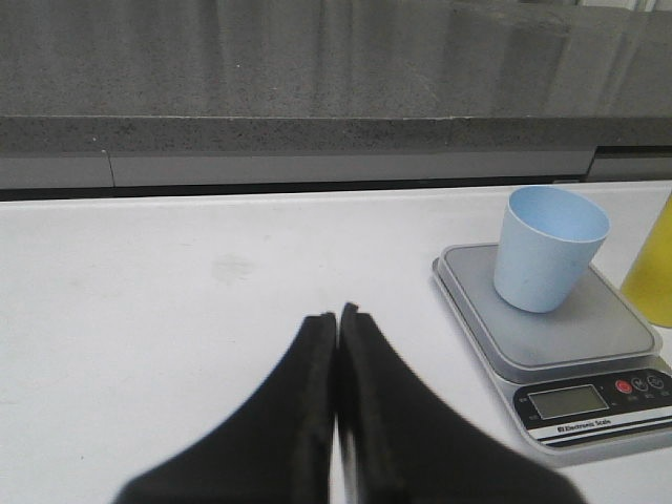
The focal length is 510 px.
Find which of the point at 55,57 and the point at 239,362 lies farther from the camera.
the point at 55,57
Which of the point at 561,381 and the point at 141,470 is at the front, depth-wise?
the point at 141,470
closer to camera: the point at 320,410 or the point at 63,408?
the point at 320,410
